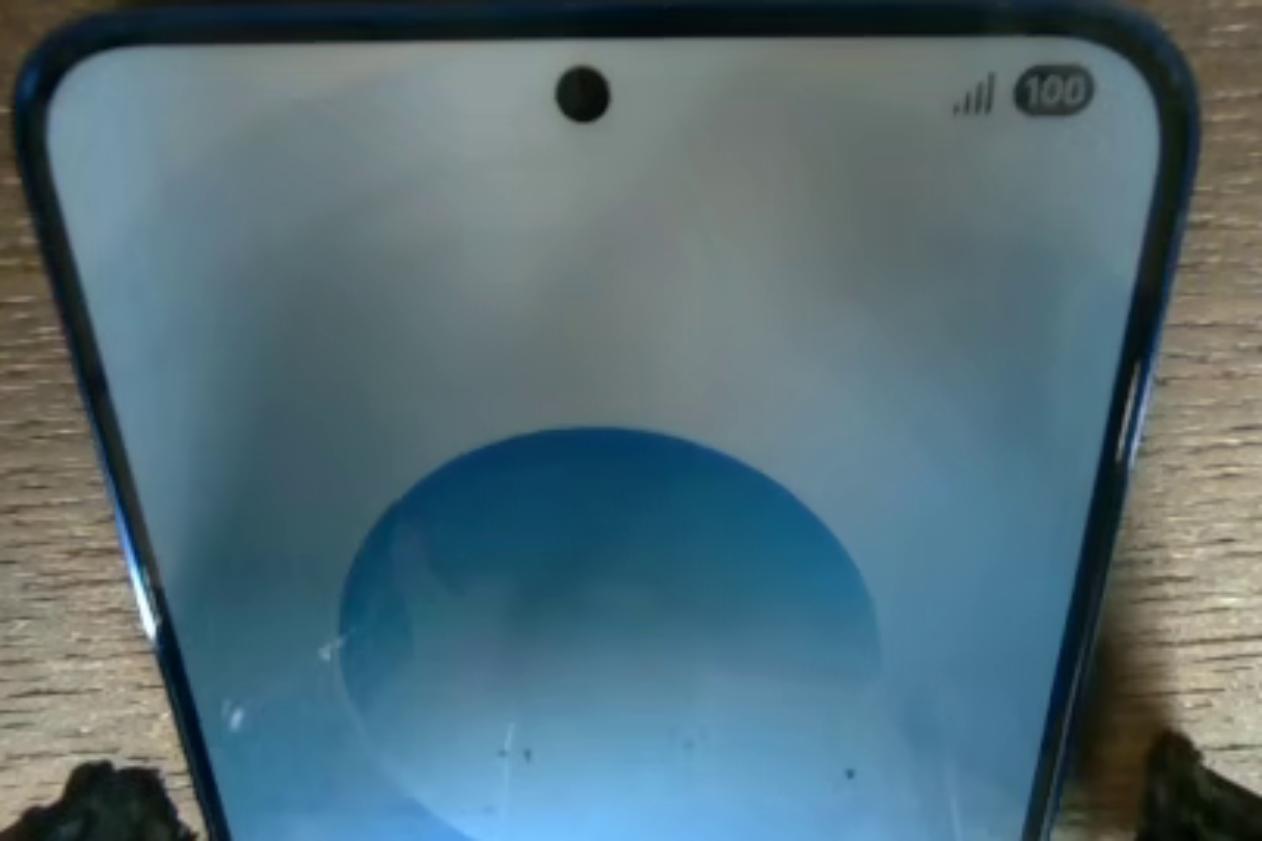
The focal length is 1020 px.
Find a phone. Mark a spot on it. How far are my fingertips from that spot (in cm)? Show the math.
Where the fingertips would meet: at (655, 821), depth ≈ 9.5 cm
Phone: at (612, 316), depth ≈ 6.8 cm
Forward = object depth − fingertip depth = 6.8 − 9.5 = -2.7 cm
Right of the fingertips ≈ -0.3 cm
Down from the fingertips ≈ -4.4 cm
Straight-line distance = √(forward² + right² + down²) = √((-2.7)² + (-0.3)² + (-4.4)²) = 5.2 cm
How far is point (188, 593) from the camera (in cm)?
8.0
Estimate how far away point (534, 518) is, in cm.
7.5
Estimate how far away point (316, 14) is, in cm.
6.3
